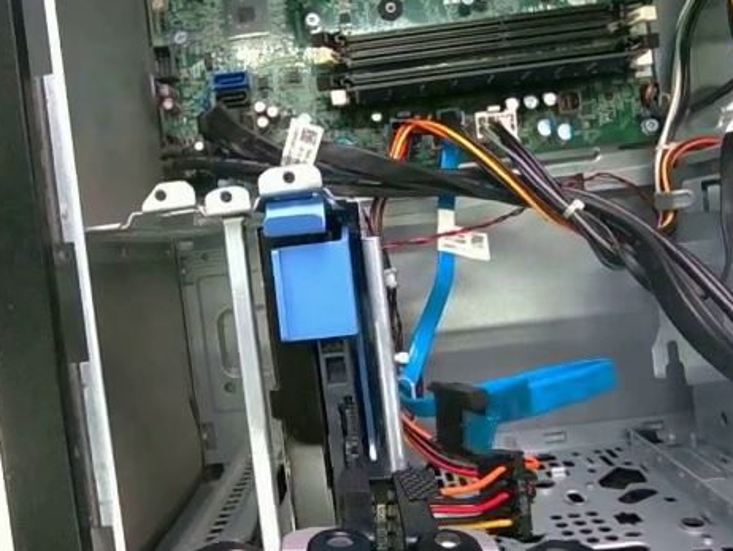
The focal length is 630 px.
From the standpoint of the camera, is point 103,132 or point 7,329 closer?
point 7,329

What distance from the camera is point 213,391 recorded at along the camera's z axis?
1.078ft

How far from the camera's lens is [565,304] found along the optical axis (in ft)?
1.084

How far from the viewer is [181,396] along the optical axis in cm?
30.3

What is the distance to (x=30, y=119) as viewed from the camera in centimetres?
15.7

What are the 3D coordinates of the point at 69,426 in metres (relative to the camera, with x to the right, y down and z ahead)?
(-0.077, 0.039, 0.160)

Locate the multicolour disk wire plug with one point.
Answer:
[460, 494]

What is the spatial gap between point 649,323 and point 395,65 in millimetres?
184

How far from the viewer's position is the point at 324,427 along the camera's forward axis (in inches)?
7.07

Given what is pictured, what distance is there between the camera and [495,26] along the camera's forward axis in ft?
0.983

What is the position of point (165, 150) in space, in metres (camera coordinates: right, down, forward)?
(-0.097, -0.061, 0.299)

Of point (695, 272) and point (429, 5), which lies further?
point (429, 5)

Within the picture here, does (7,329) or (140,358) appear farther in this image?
(140,358)

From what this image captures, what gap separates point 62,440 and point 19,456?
1.2cm

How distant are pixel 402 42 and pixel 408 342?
150 millimetres

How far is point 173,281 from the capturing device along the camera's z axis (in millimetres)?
311

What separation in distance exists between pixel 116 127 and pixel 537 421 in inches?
9.83

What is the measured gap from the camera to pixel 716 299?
8.84 inches
